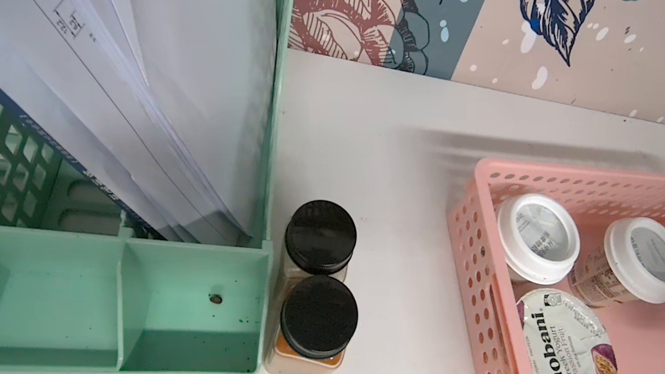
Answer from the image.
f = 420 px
Of the two objects, the lid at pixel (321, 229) and the white-lidded jar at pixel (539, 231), the one that is longer in reality is the white-lidded jar.
The side of the image the lid must move toward to reach the white-lidded jar is the right.
